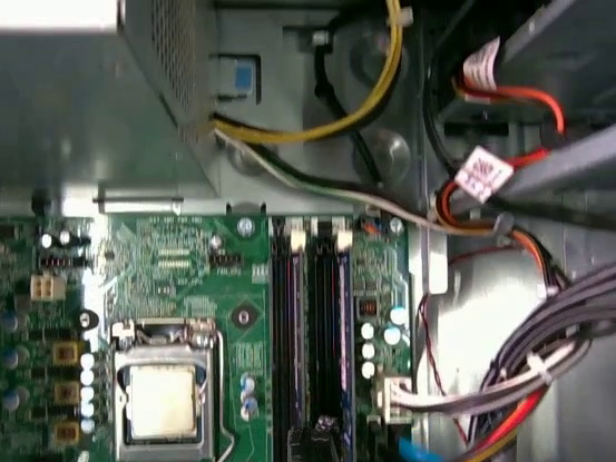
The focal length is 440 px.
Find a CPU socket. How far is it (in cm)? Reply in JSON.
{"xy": [165, 356], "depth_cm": 20.5}
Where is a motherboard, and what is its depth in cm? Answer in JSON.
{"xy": [123, 359], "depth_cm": 20.3}
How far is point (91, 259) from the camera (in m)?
0.209
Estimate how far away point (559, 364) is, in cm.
15.8
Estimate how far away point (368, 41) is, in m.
0.228
